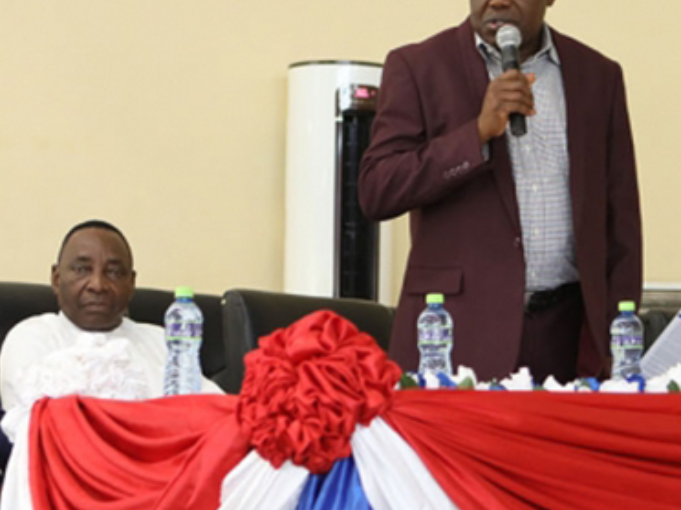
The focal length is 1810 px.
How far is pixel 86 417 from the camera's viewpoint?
109 inches

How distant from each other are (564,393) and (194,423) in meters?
0.52

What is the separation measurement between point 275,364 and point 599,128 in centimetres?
111

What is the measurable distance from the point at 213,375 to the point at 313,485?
184 cm

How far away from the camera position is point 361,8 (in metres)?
6.62

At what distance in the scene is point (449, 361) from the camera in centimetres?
295

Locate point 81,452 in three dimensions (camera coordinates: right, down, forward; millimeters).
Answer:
(-390, 299, 2752)

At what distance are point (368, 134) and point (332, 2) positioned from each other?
26.1 inches

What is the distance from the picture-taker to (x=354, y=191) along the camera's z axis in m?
6.17

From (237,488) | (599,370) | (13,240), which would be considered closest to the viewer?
(237,488)

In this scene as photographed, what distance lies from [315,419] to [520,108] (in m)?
0.79

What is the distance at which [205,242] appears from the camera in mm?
6423

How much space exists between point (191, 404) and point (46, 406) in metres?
0.37

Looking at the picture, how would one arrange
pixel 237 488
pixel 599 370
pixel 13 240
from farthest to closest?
pixel 13 240
pixel 599 370
pixel 237 488

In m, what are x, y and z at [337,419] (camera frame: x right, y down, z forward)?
(0.00, 0.21, 2.31)

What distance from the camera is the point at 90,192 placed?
6.34 m

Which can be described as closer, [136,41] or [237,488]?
[237,488]

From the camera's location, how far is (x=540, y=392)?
2.44m

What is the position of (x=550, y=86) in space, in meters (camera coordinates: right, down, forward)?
(0.37, -0.30, 3.23)

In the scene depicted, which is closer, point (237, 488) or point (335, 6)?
point (237, 488)

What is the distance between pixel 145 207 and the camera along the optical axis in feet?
20.9

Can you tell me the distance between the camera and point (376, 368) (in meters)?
2.35
